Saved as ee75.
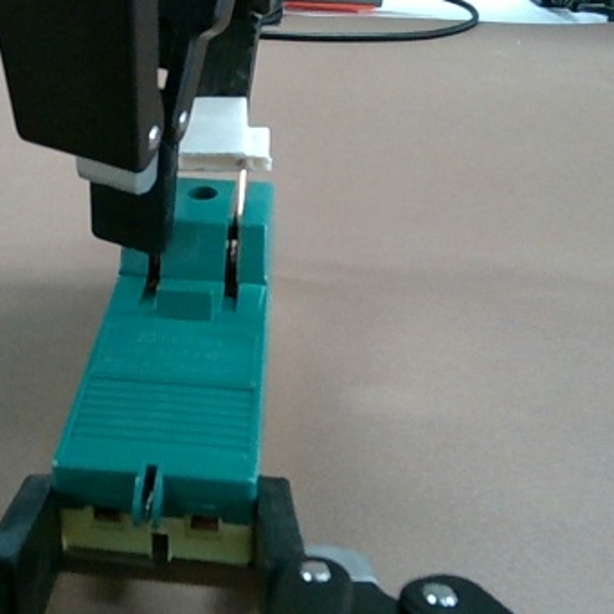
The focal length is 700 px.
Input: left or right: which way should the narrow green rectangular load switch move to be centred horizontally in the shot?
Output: right
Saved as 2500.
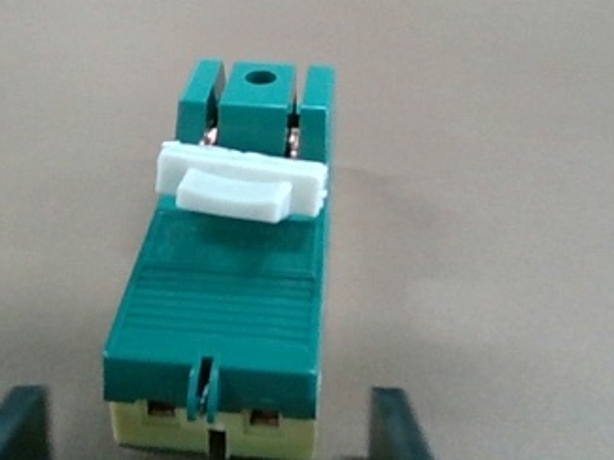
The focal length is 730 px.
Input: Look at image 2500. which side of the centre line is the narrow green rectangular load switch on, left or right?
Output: left
